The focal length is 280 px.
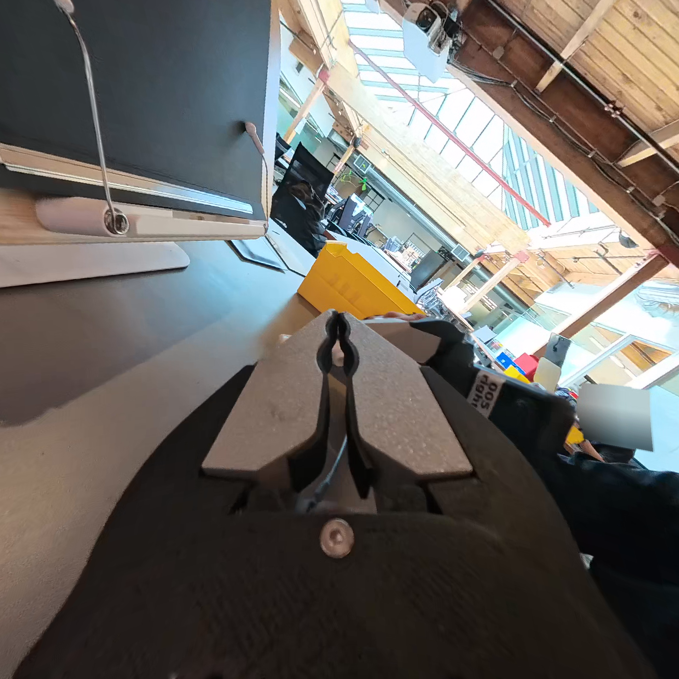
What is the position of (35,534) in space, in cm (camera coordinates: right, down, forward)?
(-11.8, 7.6, 11.0)

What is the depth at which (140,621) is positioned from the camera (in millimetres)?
41

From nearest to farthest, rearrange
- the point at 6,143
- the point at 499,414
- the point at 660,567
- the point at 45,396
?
the point at 6,143 < the point at 45,396 < the point at 499,414 < the point at 660,567

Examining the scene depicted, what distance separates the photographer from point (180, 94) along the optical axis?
0.178 m

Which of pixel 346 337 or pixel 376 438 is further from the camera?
pixel 346 337

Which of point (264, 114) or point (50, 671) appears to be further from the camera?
point (264, 114)

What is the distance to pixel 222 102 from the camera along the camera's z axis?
0.223 meters

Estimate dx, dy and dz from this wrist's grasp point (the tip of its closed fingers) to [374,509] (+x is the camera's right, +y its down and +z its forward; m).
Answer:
(0.031, 0.160, 0.091)

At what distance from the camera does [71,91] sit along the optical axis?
119mm

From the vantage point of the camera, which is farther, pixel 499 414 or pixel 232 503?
pixel 499 414

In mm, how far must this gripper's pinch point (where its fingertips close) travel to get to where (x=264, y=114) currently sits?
278

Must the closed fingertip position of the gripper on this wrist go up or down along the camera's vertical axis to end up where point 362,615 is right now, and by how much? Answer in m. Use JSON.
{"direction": "down", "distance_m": 0.056}

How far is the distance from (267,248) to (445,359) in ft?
1.435

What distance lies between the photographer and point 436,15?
2797 millimetres

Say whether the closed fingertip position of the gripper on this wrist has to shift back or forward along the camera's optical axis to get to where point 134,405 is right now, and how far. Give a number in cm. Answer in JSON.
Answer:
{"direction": "forward", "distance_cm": 2.0}

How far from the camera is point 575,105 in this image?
3.178 metres

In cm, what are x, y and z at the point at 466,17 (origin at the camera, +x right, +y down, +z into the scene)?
(141.0, -358.0, 316.8)

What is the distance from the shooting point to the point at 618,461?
96.25 inches

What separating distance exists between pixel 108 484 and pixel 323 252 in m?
0.403

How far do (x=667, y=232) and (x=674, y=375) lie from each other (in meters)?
1.796

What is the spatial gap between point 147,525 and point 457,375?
242 mm

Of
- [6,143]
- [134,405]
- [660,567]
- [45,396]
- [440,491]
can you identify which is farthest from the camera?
[660,567]

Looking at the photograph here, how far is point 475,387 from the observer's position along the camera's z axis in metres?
0.260

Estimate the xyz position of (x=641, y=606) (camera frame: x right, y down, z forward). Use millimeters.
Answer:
(300, 266, 283)

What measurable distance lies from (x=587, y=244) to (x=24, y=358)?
6.371 meters

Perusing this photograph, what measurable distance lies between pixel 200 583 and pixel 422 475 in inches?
1.78

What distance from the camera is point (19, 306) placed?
0.170 m
